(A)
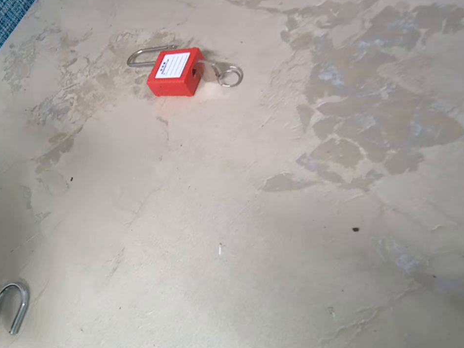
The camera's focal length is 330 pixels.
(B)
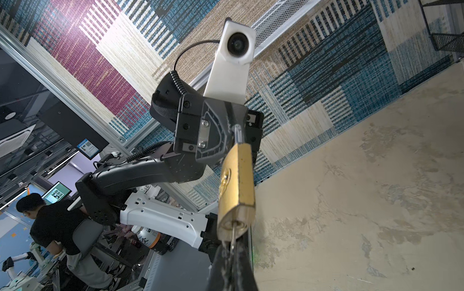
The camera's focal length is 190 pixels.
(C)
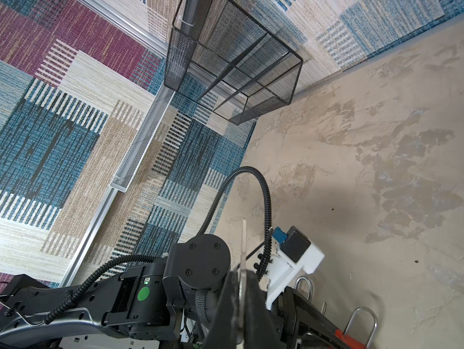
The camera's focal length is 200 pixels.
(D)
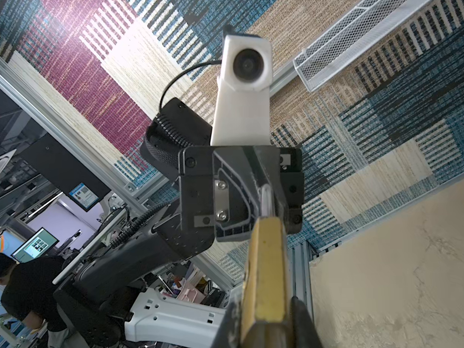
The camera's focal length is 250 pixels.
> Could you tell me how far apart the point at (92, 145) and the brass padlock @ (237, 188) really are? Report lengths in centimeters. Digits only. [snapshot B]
93.1
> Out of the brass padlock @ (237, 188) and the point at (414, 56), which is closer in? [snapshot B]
brass padlock @ (237, 188)
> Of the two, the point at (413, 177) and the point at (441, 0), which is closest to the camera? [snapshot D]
point at (441, 0)
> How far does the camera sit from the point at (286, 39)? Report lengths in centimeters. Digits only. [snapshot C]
50.0
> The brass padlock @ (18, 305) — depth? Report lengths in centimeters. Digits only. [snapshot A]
26.7
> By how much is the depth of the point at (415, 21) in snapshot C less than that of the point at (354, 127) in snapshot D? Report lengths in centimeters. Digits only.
21.6
